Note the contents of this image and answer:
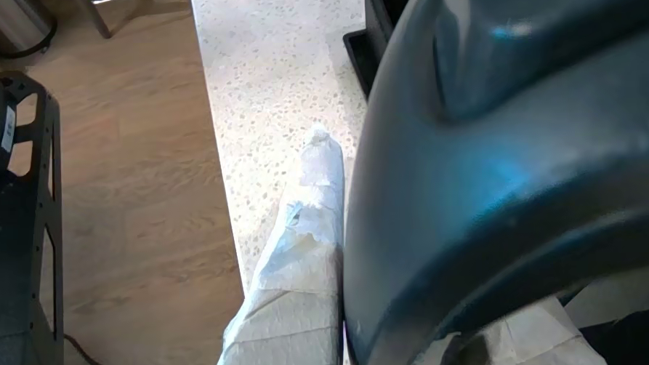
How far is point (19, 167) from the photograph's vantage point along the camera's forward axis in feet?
1.21

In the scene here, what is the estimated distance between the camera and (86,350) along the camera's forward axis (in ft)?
3.44

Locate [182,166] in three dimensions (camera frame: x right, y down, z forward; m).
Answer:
(-0.364, -0.042, 1.222)

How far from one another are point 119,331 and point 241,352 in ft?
3.66

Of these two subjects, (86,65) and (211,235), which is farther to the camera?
(86,65)

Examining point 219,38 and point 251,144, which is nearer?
point 251,144

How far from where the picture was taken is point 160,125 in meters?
1.29

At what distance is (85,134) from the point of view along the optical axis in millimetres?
1322

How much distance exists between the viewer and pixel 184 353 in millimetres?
1011

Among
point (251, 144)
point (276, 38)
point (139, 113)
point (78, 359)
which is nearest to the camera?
point (251, 144)

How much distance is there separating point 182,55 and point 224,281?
0.71 m

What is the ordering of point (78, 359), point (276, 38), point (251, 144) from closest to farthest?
point (251, 144) < point (276, 38) < point (78, 359)

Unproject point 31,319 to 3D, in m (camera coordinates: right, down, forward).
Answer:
(-0.188, 0.088, 0.306)

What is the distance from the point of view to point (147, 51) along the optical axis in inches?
56.19

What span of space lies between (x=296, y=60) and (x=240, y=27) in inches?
2.40

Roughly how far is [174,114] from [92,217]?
1.113 feet

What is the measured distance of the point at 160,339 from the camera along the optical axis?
1.03 meters

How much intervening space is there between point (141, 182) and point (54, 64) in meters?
0.57

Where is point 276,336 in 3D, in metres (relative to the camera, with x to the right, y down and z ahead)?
(-0.008, 0.025, 0.077)

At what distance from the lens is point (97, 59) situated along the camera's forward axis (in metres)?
1.44

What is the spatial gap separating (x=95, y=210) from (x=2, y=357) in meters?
0.99

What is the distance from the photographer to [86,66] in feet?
4.72

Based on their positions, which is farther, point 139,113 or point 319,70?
point 139,113
